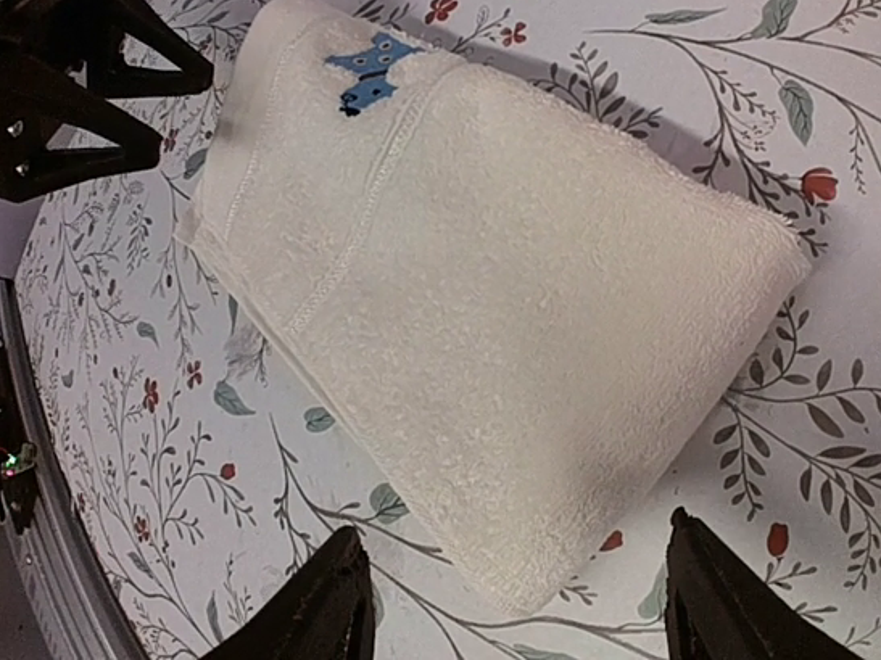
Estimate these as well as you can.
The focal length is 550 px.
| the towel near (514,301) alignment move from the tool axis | Left: 0 mm, up: 12 mm. |
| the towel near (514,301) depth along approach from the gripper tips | 76 mm. |
